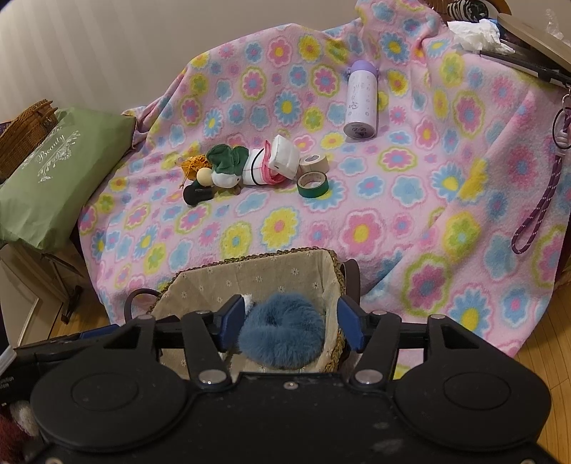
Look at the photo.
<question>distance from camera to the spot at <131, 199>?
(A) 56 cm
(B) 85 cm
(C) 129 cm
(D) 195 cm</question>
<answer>(A) 56 cm</answer>
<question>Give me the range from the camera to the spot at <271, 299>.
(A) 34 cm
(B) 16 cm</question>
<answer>(A) 34 cm</answer>
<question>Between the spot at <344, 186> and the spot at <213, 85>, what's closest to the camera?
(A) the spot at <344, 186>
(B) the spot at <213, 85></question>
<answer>(A) the spot at <344, 186></answer>
